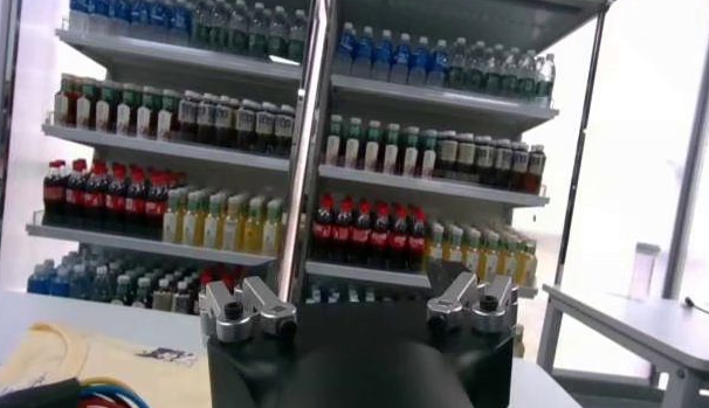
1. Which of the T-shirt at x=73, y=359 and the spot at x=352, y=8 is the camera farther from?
It would be the spot at x=352, y=8.
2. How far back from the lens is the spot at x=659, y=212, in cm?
I'd estimate 208.8 centimeters.
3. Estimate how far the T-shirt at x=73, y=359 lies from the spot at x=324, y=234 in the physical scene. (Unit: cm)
I'd say 103.6 centimeters.
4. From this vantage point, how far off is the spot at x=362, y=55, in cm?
Approximately 148.1 centimeters.
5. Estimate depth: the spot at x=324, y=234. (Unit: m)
Depth: 1.440 meters.
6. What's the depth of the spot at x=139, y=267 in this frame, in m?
I'd estimate 1.592 meters.
